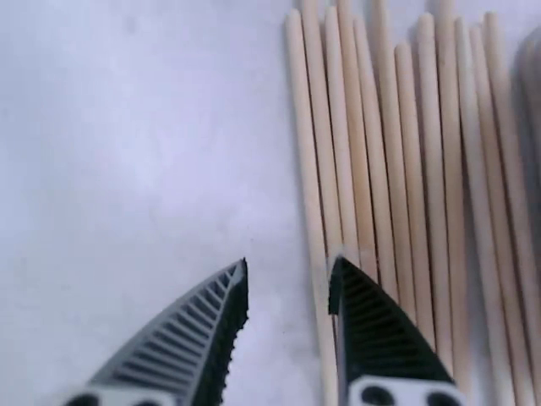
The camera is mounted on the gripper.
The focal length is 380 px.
The depth of the chopsticks at (398, 168) is six inches.
The depth of the spot at (170, 238) is six inches.
The depth of the spot at (153, 374) is three inches.
The depth of the spot at (478, 145) is five inches.
The depth of the spot at (369, 40) is six inches.
